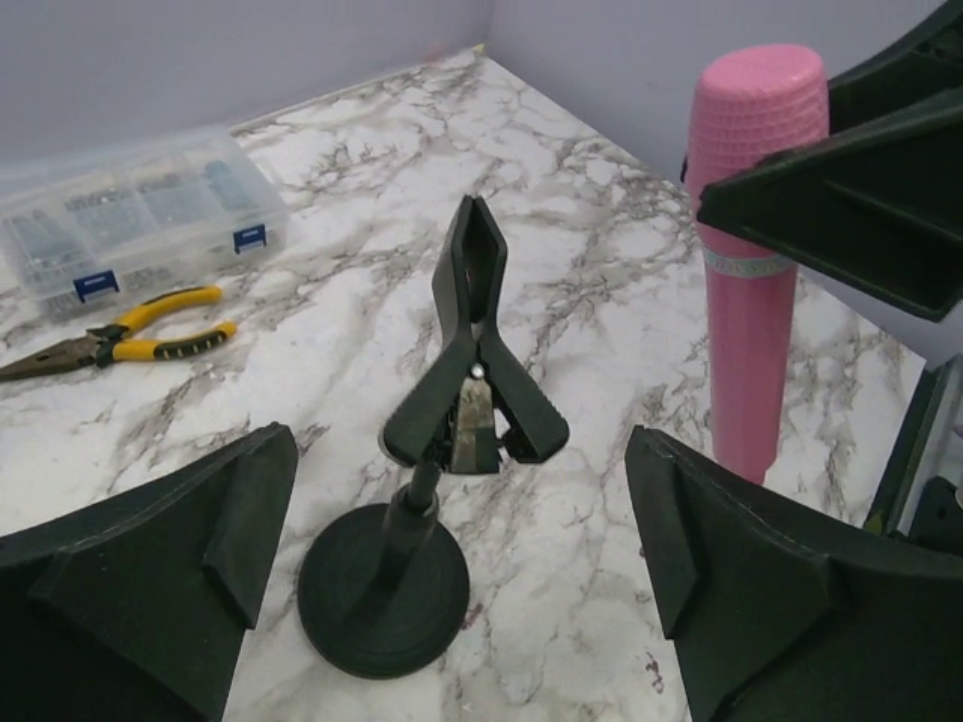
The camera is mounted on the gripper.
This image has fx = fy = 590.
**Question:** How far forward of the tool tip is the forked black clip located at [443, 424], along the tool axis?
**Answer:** To be level with the forked black clip located at [443, 424], the gripper must still advance 8 millimeters.

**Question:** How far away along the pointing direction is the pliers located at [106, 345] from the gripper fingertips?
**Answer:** Along the tool axis, the pliers located at [106, 345] sits beyond the tool tip by 204 millimeters.

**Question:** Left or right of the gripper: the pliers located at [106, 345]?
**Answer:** In this image, the pliers located at [106, 345] sits on the gripper's left.

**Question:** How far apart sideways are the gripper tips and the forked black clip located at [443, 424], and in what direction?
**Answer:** The left/right displacement of the forked black clip located at [443, 424] relative to the tool tip is 5 millimeters left.

